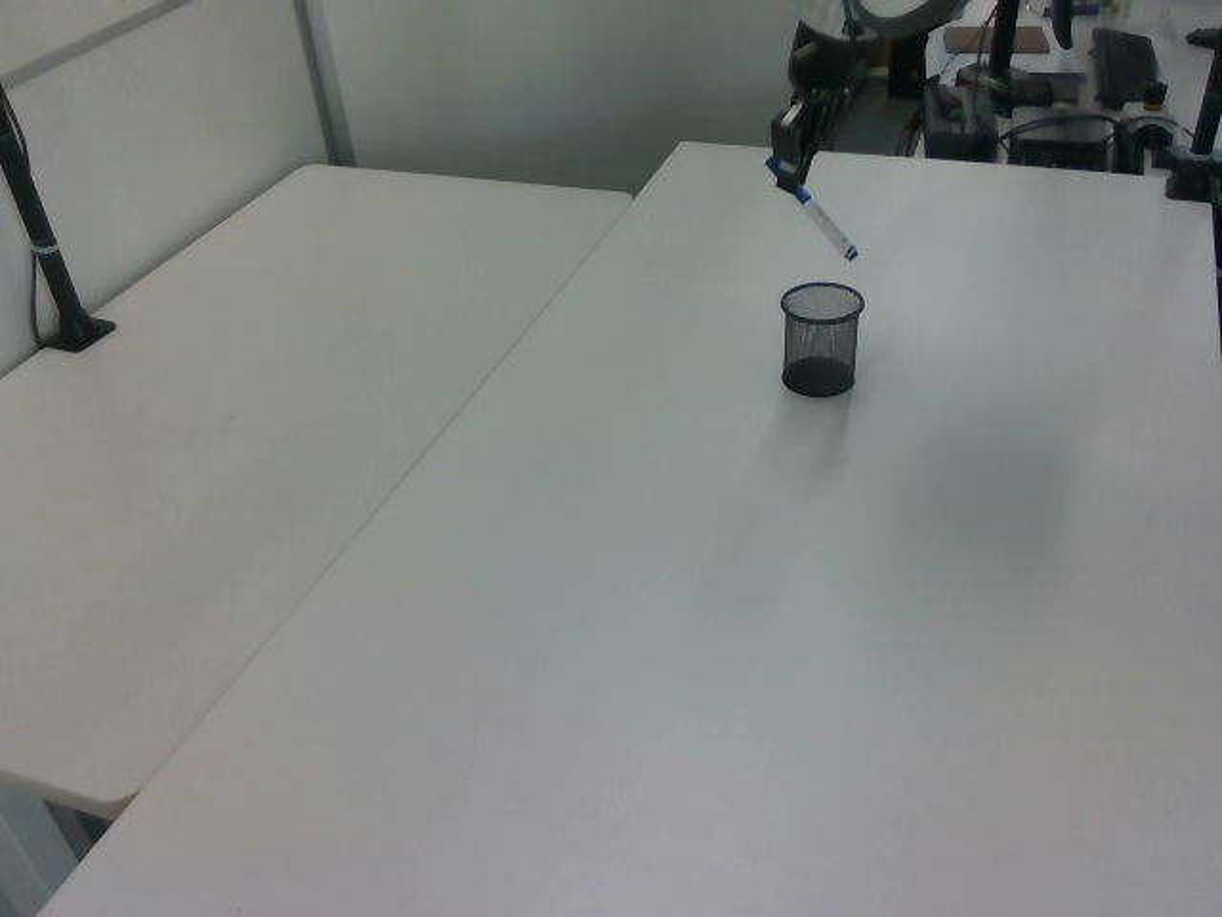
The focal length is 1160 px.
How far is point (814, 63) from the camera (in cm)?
115.0
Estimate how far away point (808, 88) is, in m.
1.166
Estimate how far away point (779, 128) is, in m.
1.178
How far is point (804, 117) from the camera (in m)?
1.184
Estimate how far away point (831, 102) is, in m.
1.209
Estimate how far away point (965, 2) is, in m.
0.955
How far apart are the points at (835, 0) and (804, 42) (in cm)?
5.7
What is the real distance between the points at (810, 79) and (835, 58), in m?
0.032
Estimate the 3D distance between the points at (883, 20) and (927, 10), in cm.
3.8
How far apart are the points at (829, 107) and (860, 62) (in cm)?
6.7
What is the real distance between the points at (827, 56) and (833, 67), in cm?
1.3
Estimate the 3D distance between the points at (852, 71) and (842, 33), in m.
0.049
